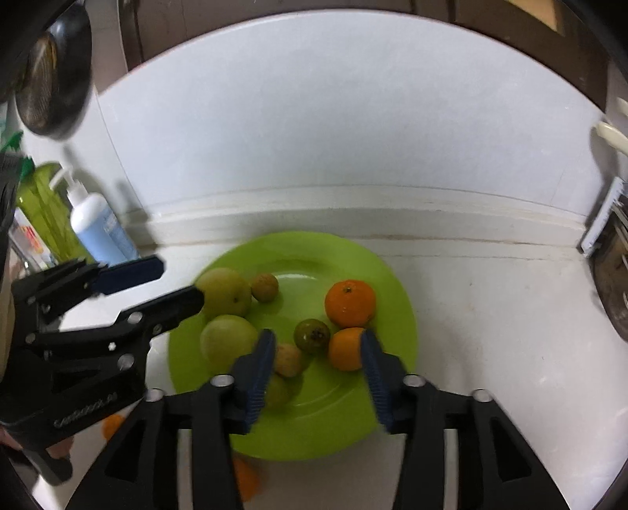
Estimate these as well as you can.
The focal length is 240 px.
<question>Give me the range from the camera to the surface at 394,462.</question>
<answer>13.0 centimeters</answer>
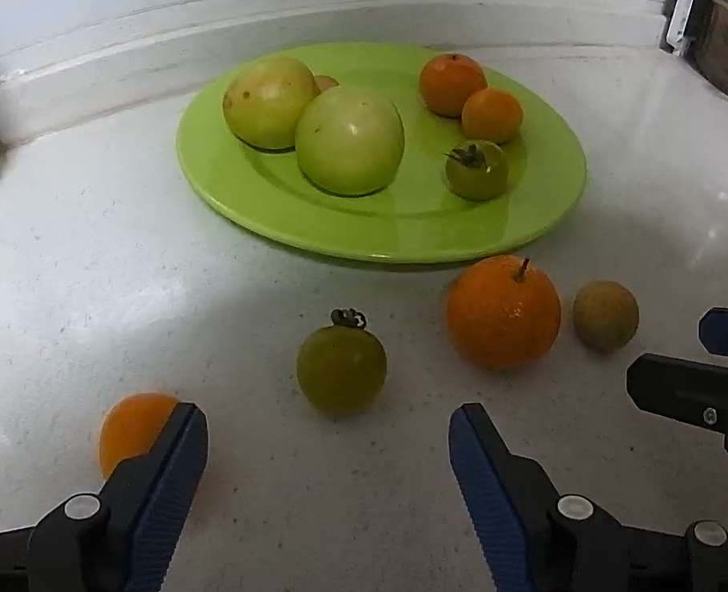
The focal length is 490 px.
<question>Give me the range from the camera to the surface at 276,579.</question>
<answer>12.4 centimeters</answer>
